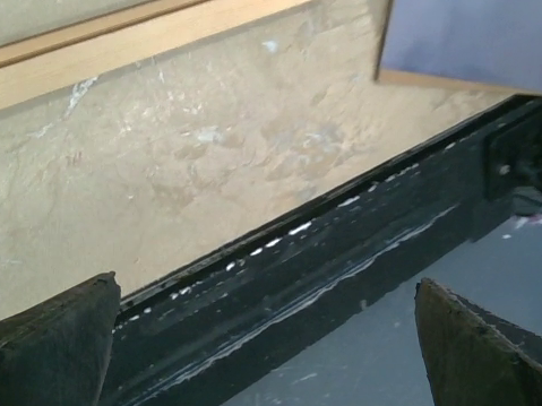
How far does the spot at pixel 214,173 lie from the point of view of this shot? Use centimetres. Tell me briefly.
28.3 cm or so.

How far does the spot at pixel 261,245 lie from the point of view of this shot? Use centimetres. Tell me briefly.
32.8 cm or so.

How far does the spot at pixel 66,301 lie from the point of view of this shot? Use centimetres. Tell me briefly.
11.7 cm or so.

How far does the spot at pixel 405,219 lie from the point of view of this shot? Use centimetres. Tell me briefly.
40.5 cm or so.

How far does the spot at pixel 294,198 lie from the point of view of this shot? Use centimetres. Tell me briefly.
32.4 cm or so.

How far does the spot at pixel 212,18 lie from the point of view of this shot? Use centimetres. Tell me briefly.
22.8 cm or so.

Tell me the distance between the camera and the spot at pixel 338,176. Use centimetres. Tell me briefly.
About 33.9 cm.

